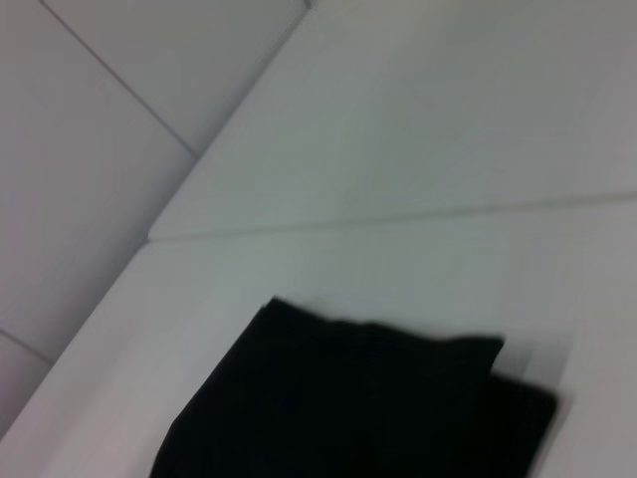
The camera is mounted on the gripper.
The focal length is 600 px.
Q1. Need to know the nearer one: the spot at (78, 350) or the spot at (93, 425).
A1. The spot at (93, 425)

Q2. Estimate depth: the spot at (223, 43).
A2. About 103.0 cm

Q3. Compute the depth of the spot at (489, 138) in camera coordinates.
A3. About 52.7 cm

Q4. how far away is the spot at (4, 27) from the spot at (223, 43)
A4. About 34.3 cm

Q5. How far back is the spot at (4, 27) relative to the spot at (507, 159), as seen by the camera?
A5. About 31.1 cm

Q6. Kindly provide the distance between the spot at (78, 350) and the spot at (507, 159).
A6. About 58.4 cm

